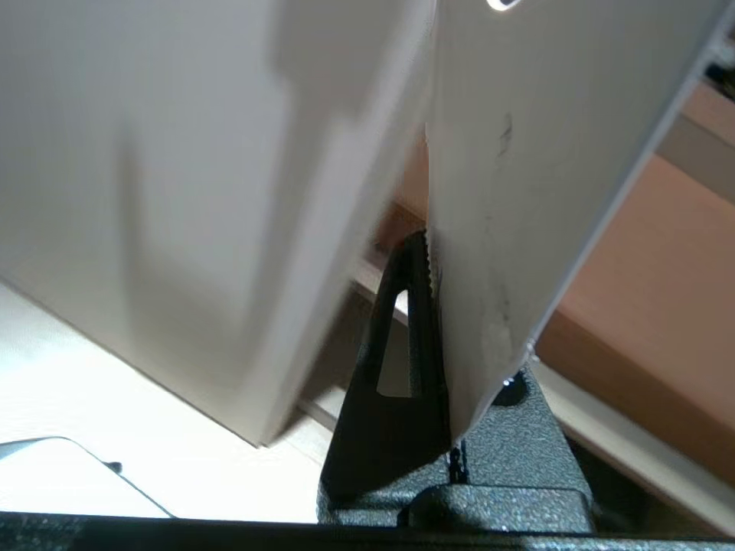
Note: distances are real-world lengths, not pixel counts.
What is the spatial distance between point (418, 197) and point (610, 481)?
27.12 inches

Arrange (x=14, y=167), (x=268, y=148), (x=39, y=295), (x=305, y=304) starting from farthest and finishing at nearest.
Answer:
(x=39, y=295)
(x=14, y=167)
(x=305, y=304)
(x=268, y=148)

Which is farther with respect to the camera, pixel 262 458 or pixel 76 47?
pixel 262 458

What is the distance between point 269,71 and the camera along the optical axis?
326 millimetres

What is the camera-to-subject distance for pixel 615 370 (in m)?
0.537

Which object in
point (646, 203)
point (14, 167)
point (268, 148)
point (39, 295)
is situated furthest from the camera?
point (39, 295)

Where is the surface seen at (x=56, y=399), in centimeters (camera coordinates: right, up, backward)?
(-49.1, -19.5, -79.0)

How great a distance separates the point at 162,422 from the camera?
2.686 ft

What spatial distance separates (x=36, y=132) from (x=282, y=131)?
0.310m

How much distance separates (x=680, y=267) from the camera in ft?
2.064

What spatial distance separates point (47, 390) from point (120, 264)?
34.6 cm

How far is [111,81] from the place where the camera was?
402mm

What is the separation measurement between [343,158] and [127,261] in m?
0.367

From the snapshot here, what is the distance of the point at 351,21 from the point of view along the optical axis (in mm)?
279

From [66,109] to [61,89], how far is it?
21mm

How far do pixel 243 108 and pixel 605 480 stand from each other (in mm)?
898

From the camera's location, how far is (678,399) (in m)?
0.520

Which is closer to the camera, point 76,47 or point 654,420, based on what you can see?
point 76,47

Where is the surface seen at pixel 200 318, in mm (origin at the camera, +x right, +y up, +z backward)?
(-199, -52, -599)

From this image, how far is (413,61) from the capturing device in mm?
279

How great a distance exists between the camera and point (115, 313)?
0.711 m

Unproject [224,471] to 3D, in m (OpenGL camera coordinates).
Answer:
(-0.233, -0.320, -0.812)

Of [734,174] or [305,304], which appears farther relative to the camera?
[734,174]
